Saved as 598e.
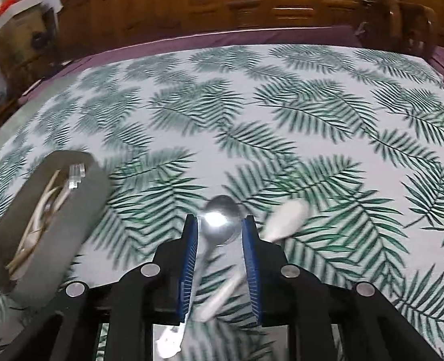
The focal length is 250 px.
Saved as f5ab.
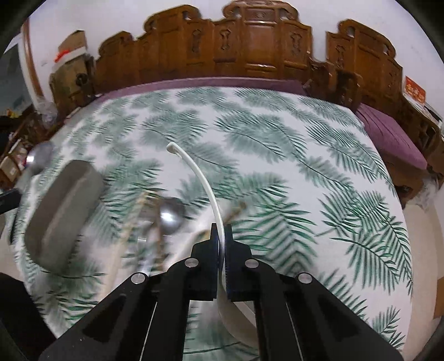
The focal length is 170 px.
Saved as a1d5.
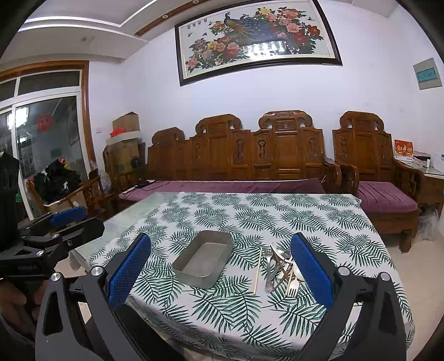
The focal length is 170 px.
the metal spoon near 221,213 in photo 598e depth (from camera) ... 230 millimeters
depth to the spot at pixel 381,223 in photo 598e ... 208 millimeters
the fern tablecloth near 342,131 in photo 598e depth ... 303 millimeters
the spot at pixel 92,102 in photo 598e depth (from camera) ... 529 millimeters
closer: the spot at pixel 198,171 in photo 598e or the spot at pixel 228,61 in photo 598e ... the spot at pixel 198,171 in photo 598e
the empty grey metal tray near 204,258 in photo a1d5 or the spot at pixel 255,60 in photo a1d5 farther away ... the spot at pixel 255,60 in photo a1d5
